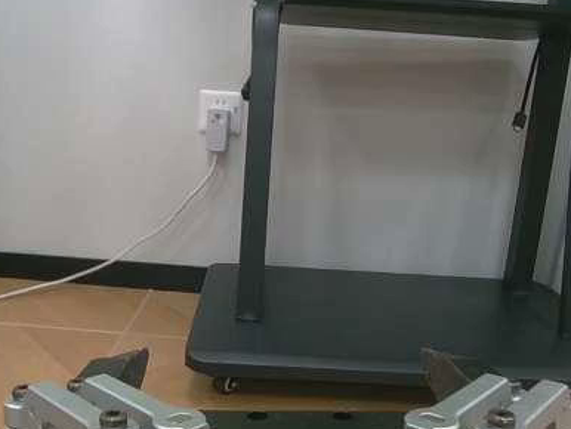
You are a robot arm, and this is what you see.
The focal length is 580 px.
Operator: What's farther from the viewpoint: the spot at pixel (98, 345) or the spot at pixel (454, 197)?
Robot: the spot at pixel (454, 197)
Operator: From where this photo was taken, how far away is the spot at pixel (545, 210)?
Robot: 47.4in
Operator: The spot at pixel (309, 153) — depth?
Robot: 47.3in
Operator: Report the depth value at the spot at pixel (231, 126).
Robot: 46.5in
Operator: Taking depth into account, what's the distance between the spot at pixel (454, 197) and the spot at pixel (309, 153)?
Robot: 12.4in
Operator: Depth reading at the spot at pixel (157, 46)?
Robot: 45.5in
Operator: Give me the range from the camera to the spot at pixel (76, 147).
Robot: 47.2in
